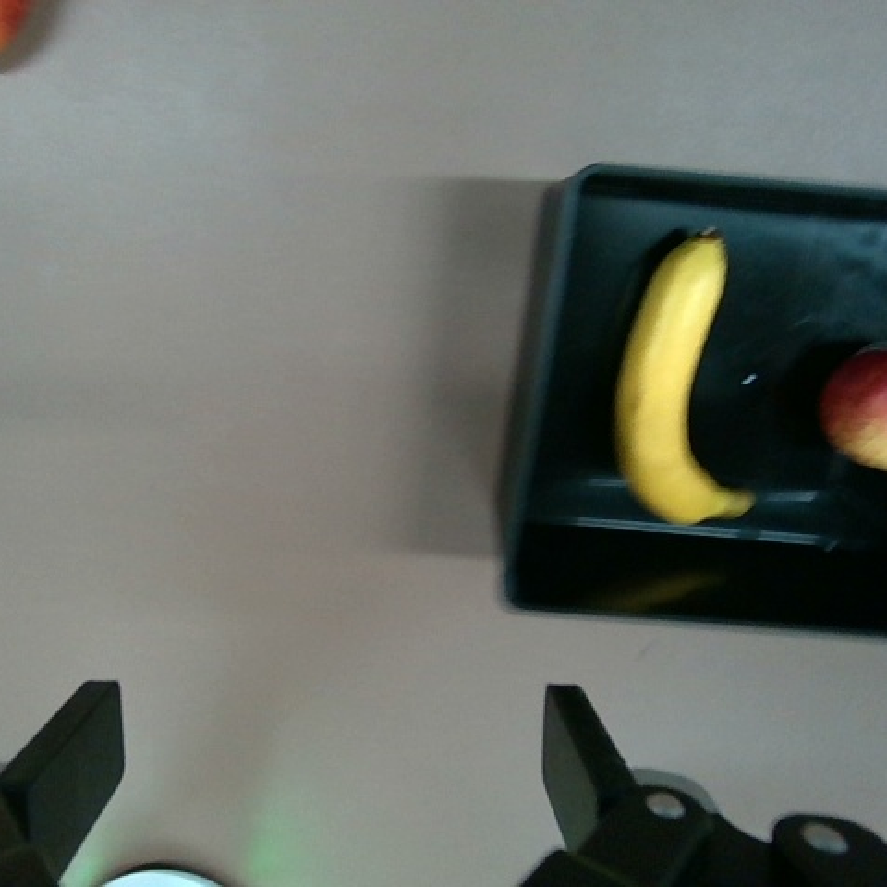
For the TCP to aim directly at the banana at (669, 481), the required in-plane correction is 193 mm to the right and 19 mm up.
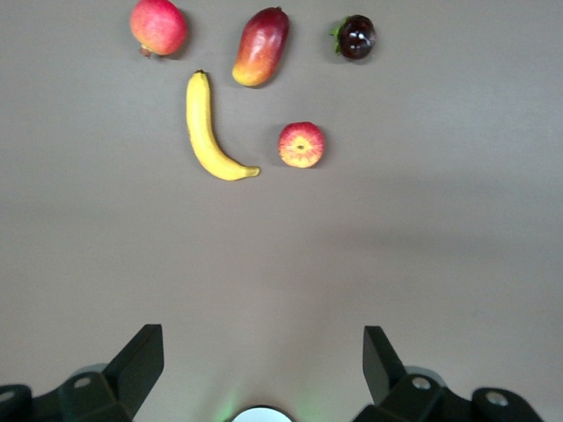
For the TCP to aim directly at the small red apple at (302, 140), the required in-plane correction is 37 mm to the right and 145 mm up.
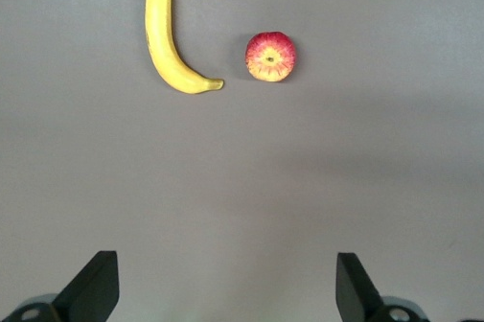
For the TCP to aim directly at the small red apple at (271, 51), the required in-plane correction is 40 mm to the right and 143 mm up.
